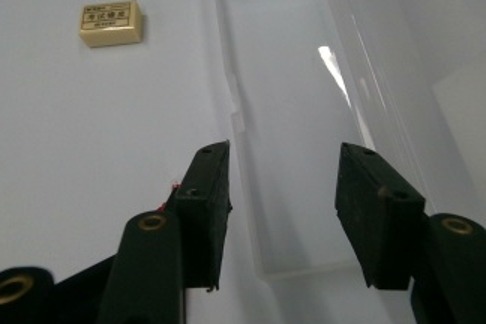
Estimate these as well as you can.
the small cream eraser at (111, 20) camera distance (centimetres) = 18.5
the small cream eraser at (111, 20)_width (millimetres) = 24
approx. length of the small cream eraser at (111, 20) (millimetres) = 34
